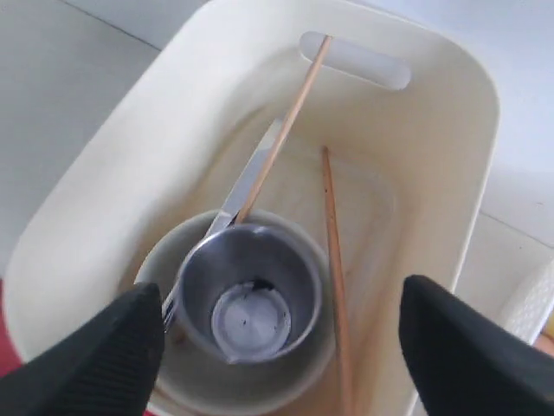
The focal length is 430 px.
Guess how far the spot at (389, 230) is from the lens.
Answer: roughly 34.2 centimetres
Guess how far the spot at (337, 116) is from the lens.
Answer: roughly 32.5 centimetres
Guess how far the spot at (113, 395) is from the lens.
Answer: roughly 8.8 centimetres
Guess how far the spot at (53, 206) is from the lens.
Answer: roughly 21.0 centimetres
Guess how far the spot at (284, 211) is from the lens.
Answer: roughly 34.8 centimetres
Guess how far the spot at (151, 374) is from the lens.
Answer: roughly 11.0 centimetres
